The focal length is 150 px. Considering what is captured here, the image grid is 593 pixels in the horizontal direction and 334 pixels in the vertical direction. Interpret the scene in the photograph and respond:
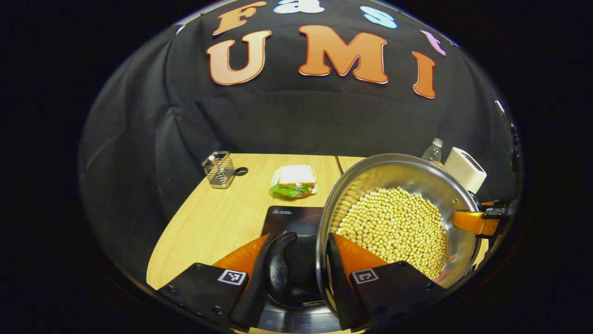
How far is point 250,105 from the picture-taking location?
0.479m

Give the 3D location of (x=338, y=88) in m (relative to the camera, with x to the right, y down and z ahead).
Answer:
(0.142, -0.306, 0.413)

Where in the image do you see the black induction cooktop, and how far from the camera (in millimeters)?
[289, 218], 316 millimeters

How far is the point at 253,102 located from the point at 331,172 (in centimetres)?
40.9

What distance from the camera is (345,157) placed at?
61.1 centimetres

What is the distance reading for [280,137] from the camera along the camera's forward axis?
568 millimetres

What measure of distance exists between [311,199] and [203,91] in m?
0.635

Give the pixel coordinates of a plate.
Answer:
(275,179)

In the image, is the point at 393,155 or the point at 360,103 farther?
the point at 360,103

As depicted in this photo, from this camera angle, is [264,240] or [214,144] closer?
[264,240]

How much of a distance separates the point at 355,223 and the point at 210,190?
0.433 metres

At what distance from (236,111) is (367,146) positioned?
55.8 centimetres

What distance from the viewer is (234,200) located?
0.388 m

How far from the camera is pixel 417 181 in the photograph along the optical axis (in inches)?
7.85

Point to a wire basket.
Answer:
(218, 169)

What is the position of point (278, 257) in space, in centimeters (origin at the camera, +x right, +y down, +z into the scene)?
(-1.4, 8.0, 9.5)

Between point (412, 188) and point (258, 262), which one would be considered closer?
point (258, 262)

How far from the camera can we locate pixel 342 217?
0.612 ft

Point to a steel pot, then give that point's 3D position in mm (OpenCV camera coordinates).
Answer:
(403, 174), at (185, 12, 204)

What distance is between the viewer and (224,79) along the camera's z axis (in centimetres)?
40.7

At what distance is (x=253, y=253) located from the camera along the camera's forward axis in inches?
3.74
